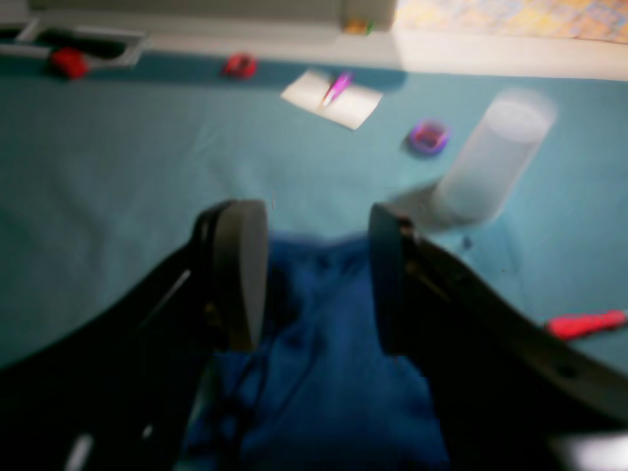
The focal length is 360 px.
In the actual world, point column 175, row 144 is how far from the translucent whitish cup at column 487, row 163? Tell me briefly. Best guess: 37.2cm.
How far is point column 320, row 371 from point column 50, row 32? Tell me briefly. Looks like 65.7cm.
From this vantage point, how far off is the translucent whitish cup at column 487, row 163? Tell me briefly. 37.6cm.
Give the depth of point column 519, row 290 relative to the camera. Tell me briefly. Somewhere near 36.9cm.
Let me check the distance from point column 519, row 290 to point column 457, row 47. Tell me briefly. roughly 47.6cm
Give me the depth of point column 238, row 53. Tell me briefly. It's 56.9cm away.
